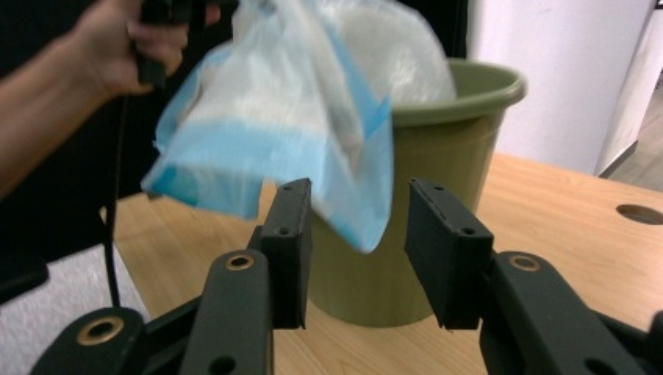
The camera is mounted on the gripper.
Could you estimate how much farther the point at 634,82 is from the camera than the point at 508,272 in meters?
1.463 m farther.
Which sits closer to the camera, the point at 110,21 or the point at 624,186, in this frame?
the point at 110,21
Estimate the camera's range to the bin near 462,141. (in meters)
0.212 m or so.
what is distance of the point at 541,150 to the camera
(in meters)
About 1.745 m.
